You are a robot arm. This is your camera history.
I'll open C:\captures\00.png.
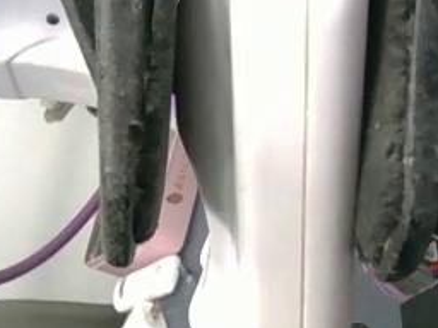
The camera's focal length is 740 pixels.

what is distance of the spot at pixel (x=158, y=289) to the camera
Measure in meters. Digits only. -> 0.870
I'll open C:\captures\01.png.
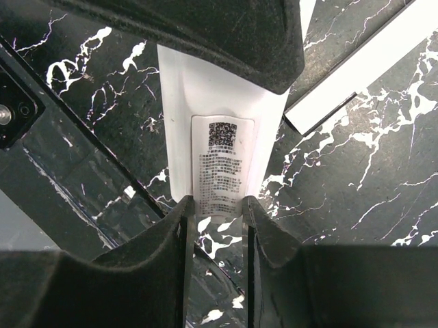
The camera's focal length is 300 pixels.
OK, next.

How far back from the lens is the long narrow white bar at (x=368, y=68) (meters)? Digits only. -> 0.213
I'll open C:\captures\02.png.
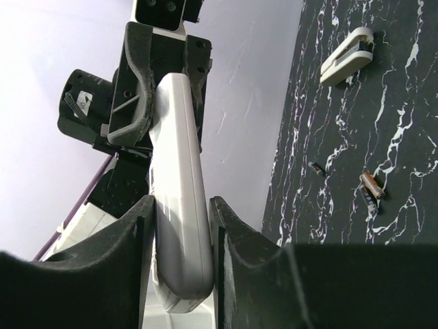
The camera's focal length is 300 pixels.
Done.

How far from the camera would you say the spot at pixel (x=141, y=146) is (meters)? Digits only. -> 0.232
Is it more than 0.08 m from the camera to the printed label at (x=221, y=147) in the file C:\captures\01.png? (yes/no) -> Yes
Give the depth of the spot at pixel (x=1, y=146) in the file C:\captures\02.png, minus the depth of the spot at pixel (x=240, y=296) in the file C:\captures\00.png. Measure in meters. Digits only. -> 0.571
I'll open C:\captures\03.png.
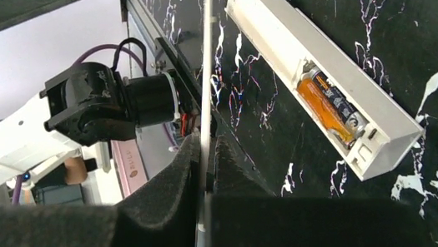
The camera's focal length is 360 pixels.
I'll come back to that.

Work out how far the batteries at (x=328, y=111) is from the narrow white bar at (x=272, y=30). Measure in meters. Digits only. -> 0.058
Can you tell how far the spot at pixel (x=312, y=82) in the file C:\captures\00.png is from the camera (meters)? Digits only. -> 0.081
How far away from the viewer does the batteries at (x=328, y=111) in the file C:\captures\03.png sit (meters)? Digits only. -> 0.173
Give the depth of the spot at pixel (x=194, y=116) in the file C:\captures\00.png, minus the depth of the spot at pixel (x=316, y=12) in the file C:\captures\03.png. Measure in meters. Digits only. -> -0.104
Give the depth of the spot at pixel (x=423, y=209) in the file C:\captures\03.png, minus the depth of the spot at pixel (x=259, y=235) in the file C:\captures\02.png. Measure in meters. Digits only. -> 0.067
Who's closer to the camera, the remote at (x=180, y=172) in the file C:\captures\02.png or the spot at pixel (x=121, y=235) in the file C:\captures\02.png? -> spot at pixel (x=121, y=235) in the file C:\captures\02.png
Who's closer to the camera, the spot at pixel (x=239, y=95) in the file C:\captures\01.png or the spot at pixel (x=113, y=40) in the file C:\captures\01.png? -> spot at pixel (x=239, y=95) in the file C:\captures\01.png
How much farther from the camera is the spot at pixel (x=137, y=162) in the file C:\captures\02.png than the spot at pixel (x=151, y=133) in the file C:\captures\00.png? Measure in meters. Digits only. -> 0.258
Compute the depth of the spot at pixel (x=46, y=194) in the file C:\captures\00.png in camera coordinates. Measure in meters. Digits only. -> 2.305
